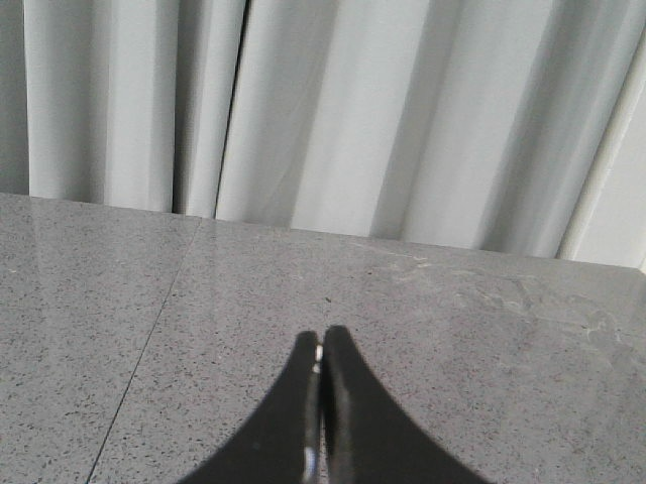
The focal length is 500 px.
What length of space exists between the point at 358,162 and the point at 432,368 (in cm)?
33.1

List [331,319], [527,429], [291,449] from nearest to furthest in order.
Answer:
1. [291,449]
2. [527,429]
3. [331,319]

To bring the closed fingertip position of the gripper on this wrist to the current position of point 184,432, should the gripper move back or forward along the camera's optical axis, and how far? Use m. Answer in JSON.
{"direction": "forward", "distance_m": 0.237}

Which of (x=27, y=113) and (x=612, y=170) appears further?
(x=612, y=170)

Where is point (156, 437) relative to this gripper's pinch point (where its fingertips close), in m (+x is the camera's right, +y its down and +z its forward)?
(-0.115, 0.111, 0.229)

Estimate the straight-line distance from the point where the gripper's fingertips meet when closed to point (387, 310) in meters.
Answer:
0.444

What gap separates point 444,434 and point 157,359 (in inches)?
9.46

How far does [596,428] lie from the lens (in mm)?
427

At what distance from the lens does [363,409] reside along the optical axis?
7.8 centimetres

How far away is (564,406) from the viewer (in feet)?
1.469

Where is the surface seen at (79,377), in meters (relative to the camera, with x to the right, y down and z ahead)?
(-0.185, 0.114, 0.386)

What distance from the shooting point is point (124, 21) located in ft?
2.008

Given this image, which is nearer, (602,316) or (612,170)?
(602,316)

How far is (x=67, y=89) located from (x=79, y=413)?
1.487ft

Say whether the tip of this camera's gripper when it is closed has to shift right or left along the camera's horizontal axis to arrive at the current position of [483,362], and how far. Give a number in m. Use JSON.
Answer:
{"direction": "right", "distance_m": 0.157}

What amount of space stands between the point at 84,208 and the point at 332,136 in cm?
35.1

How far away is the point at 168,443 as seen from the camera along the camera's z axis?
34.3cm

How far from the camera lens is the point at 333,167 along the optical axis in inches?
28.47

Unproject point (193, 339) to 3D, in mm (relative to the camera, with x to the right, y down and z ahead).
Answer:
(-114, 98, 450)

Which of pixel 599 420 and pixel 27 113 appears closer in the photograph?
pixel 599 420

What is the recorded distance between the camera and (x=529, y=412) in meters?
0.431

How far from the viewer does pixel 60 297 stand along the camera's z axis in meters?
0.475

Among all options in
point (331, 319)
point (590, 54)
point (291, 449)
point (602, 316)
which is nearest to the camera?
point (291, 449)

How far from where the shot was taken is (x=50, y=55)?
24.27 inches

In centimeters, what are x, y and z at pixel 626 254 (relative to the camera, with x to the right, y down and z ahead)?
(47.7, 3.8, 78.1)

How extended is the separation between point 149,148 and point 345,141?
265mm

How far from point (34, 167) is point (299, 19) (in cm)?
40.0
